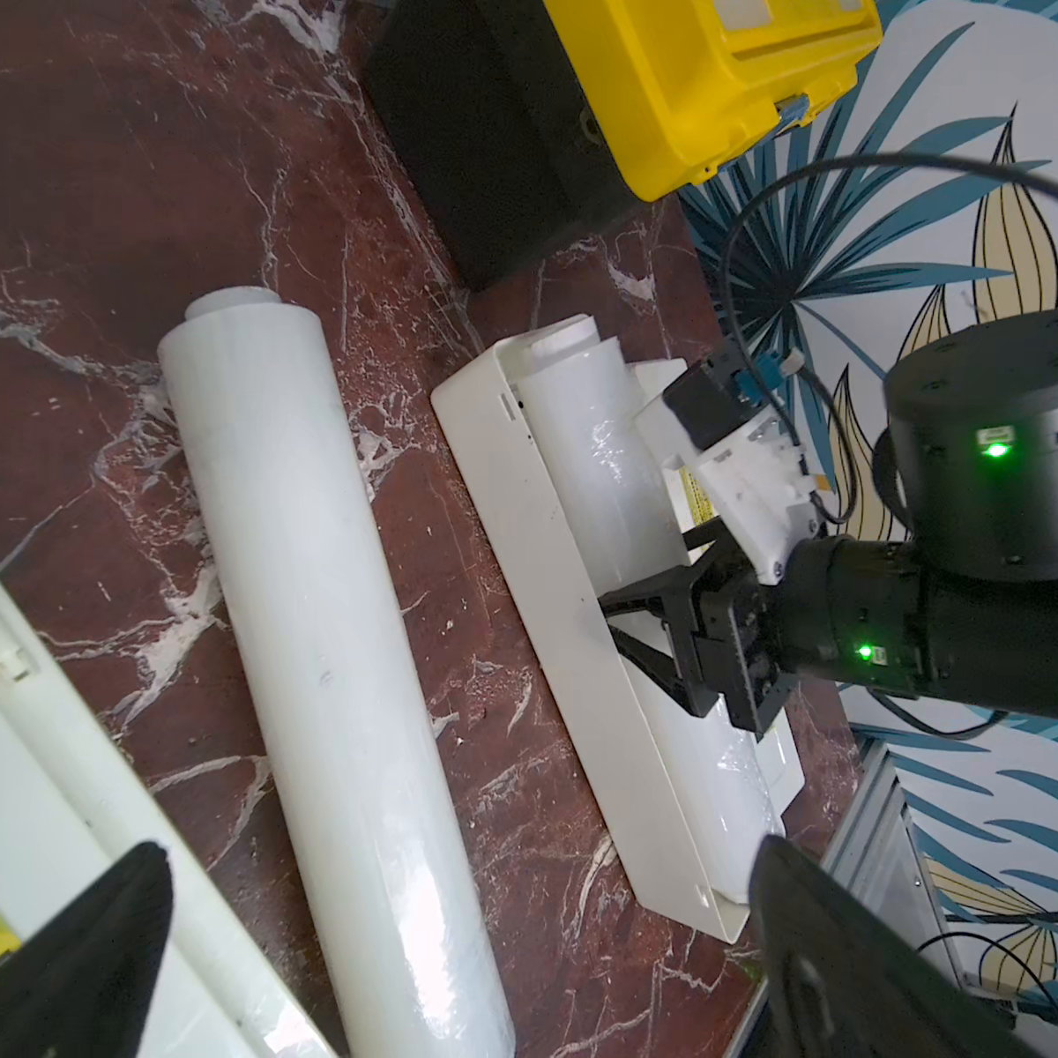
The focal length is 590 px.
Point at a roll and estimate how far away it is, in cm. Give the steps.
Pixel: (245, 361)
Endpoints: (254, 704), (413, 660)
Size in pixels = sqrt((413 - 254)**2 + (704 - 660)**2) = 165 px
Actual size ~ 6.4 cm
Distance = focal length * actual size / size in pixels = 590 * 6.4 / 165 = 22.9 cm
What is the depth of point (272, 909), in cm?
25.5
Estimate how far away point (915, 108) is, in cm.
49.1
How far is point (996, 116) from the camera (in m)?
0.460
